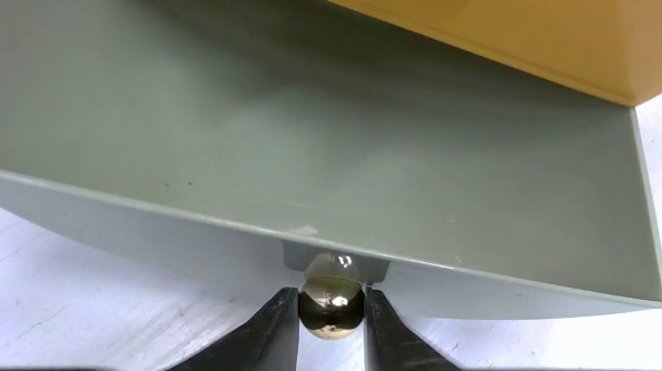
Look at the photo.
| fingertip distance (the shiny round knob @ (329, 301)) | 1.0cm |
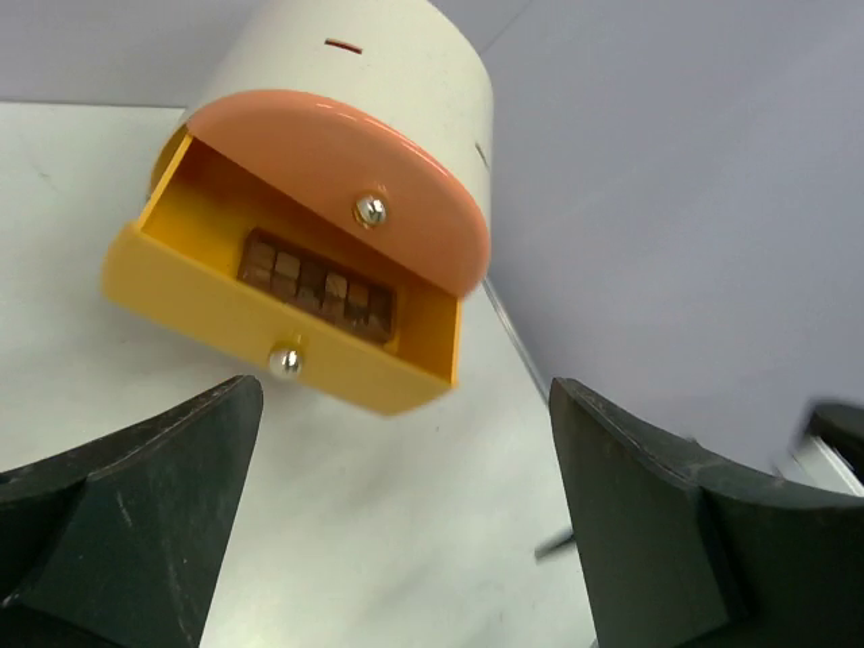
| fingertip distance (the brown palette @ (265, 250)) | 29.4cm |
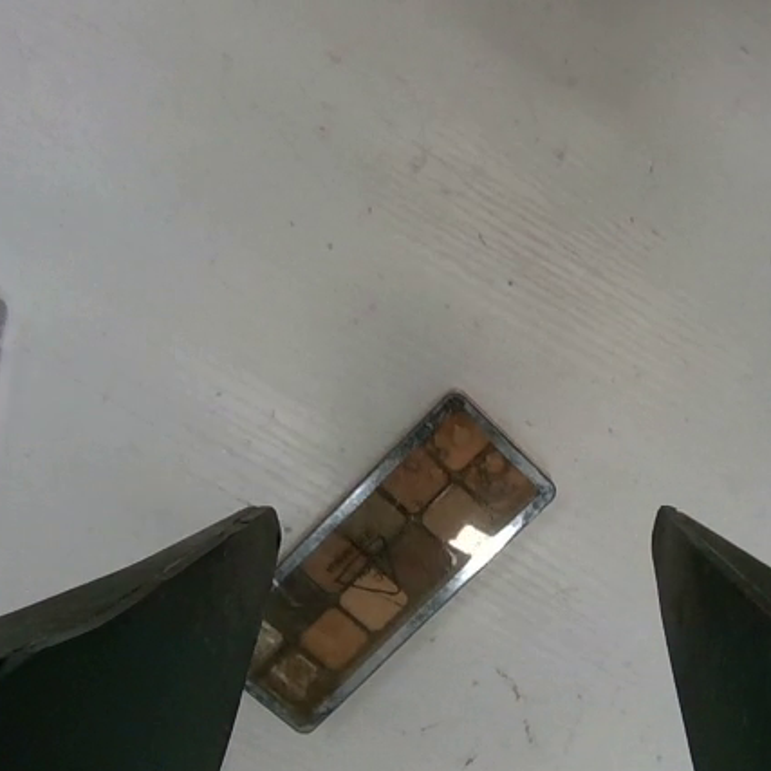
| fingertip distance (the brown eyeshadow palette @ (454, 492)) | 9.7cm |
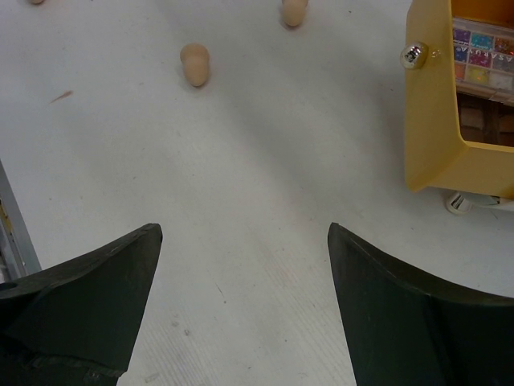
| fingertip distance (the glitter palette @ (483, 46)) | 27.0cm |
